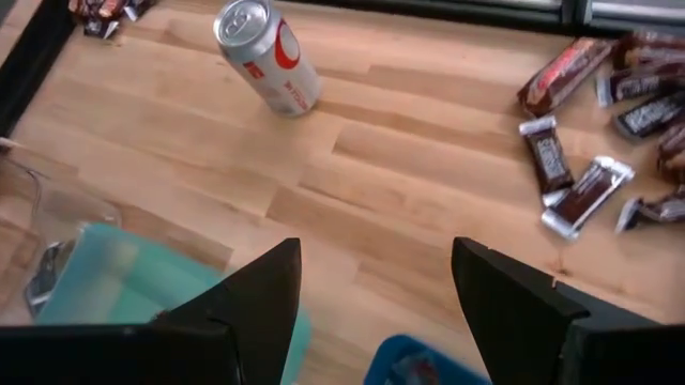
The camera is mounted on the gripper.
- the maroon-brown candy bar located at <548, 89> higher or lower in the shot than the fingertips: Higher.
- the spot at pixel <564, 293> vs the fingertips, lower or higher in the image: Lower.
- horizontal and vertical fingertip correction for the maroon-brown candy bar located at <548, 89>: 170 mm right and 33 mm up.
